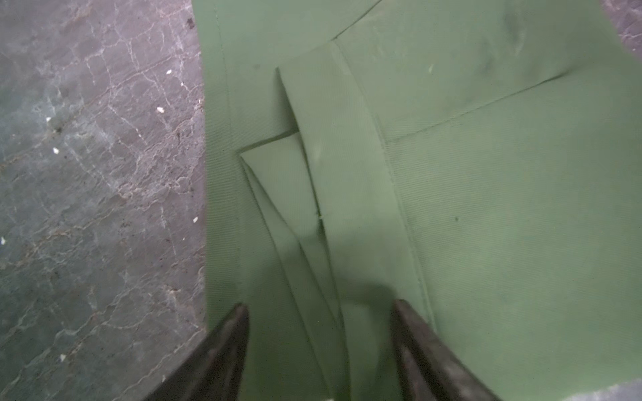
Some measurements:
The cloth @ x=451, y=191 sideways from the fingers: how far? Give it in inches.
That's 2.5 inches to the right.
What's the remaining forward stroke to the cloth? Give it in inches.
1.3 inches ahead.
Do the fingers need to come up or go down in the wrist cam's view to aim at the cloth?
It has to go up to point at the cloth.
